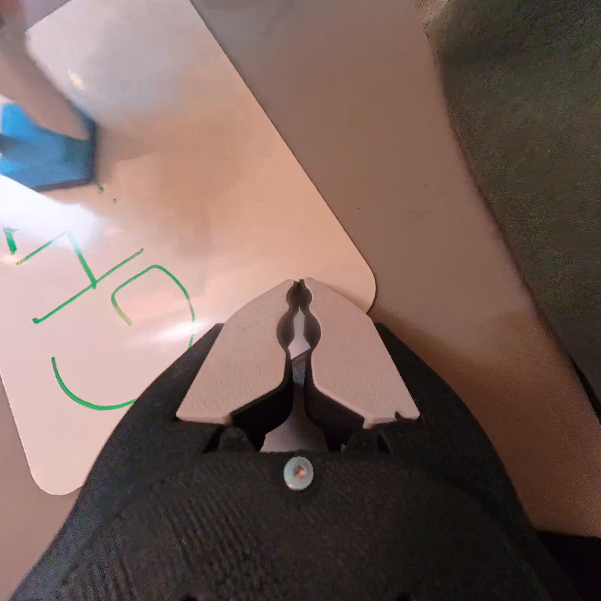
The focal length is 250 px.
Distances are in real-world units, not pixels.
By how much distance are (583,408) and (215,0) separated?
1.129ft

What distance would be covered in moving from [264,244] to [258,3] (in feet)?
0.587

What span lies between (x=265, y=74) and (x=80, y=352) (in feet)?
0.713

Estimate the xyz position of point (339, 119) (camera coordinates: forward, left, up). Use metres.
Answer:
(0.161, -0.025, 0.116)

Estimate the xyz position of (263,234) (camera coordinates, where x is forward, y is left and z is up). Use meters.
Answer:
(0.155, 0.023, 0.040)

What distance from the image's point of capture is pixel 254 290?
0.151 metres

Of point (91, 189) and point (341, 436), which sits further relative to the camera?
point (91, 189)

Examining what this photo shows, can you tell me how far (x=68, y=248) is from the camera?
16.8 centimetres

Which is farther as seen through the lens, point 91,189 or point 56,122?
point 91,189

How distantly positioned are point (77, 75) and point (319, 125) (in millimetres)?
188

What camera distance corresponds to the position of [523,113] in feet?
0.413

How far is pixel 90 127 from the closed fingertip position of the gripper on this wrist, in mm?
189

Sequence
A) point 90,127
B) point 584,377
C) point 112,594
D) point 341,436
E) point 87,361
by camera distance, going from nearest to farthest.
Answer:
1. point 112,594
2. point 341,436
3. point 584,377
4. point 87,361
5. point 90,127

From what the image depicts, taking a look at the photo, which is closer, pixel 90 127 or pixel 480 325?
pixel 480 325

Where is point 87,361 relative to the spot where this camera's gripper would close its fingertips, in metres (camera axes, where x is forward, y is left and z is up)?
(0.011, 0.131, -0.047)

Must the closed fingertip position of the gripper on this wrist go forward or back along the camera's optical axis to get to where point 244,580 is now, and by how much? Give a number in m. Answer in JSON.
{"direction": "back", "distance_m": 0.107}

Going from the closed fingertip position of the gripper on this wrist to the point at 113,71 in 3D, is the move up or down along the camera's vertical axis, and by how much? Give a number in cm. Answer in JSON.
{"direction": "up", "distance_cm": 15.9}

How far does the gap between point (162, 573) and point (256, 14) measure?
0.922ft

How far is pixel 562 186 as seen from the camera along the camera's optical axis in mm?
116

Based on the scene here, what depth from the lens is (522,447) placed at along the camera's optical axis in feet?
0.410

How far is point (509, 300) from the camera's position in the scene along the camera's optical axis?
13.6cm

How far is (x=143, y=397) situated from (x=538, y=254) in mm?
180

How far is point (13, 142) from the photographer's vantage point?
0.155 metres

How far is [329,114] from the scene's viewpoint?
16.2 cm

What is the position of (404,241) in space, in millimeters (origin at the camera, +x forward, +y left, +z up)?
(146, -60, 34)

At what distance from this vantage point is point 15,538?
146mm

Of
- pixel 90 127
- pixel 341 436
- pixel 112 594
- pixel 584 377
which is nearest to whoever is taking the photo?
pixel 112 594
